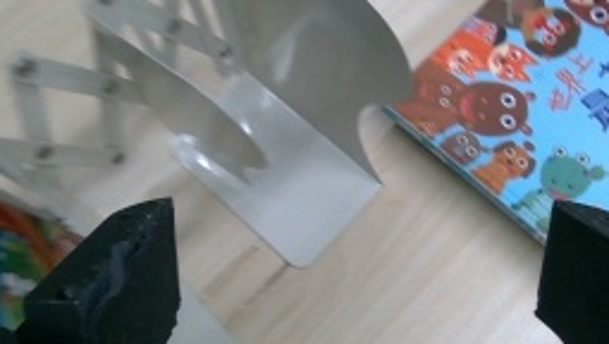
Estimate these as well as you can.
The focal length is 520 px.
The distance from the camera to pixel 22,22 comes out to 427 mm.
The distance from the metal expanding book rack seen at 275,113 to pixel 22,22 is 225 mm.
Taking depth into account, pixel 533,99 and pixel 533,206 are 76 mm apart.
Straight-line distance, pixel 500,290 to pixel 115,48: 272 mm.
In the comparison between pixel 115,48 and pixel 533,99, the closer to the camera is pixel 115,48.
By my estimate, the metal expanding book rack seen at 275,113 is 386 mm from the camera.
